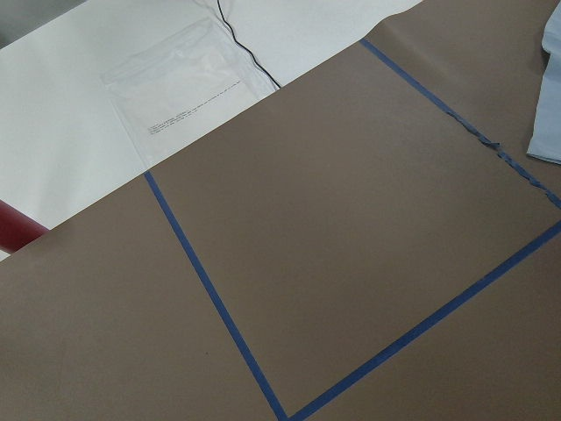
**Question:** Please report the distance between the lens and the spot at (117, 124). Answer in centimeters.
**Answer:** 81.6

**Question:** How much further away from here is the spot at (26, 46) than the spot at (85, 407) in centimeters?
**Answer:** 52.2

**Question:** What's the camera depth reading for the plastic bag at pixel (183, 79) in centimeters?
**Answer:** 84.0

**Question:** Compare the depth of the spot at (111, 70) and the spot at (168, 371). Which is farther?
**Answer:** spot at (111, 70)

**Question:** Nearer to camera: the spot at (438, 275), or the spot at (380, 112)?
**Answer:** spot at (438, 275)

**Question:** how far apart the plastic bag at pixel (183, 79) and the spot at (117, 124)
Answer in centimeters.
**Answer:** 16.3

